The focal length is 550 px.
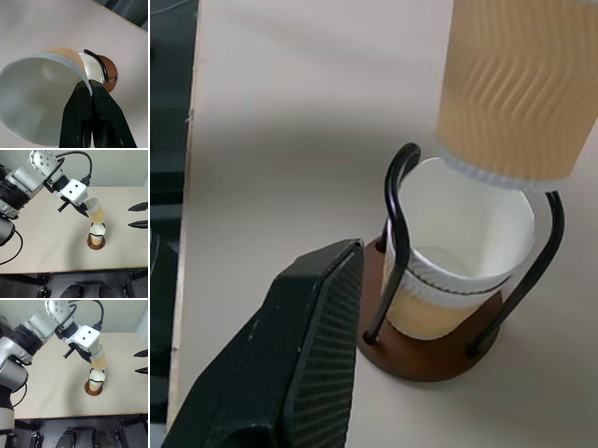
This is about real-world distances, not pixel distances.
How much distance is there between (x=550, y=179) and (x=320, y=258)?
135mm

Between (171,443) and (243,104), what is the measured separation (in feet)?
1.263

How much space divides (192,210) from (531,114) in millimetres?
257

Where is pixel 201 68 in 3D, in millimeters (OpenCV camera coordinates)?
(-132, -121, 435)

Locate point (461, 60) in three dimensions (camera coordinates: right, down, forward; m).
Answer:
(0.031, -0.058, 0.188)

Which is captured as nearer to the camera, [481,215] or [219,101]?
[481,215]

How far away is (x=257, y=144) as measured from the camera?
1.334 feet

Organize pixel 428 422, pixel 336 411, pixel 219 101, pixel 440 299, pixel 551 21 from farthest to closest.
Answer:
pixel 219 101
pixel 428 422
pixel 440 299
pixel 551 21
pixel 336 411

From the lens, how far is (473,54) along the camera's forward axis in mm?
182

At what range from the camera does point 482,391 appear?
0.334m

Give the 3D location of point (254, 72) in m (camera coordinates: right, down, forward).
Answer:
(-0.094, -0.120, 0.441)

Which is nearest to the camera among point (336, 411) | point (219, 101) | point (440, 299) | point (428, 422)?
point (336, 411)

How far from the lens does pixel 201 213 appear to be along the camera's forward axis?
37.2 cm

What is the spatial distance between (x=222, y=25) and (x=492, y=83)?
346 millimetres

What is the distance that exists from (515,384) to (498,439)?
3.5cm

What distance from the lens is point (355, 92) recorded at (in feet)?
1.464

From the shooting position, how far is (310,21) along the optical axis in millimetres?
481

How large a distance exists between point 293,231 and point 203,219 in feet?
0.188

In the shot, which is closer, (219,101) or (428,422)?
(428,422)

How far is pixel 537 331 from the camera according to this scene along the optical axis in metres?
0.355

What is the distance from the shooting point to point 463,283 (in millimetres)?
246

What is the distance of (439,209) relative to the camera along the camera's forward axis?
12.33 inches

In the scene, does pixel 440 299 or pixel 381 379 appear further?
pixel 381 379
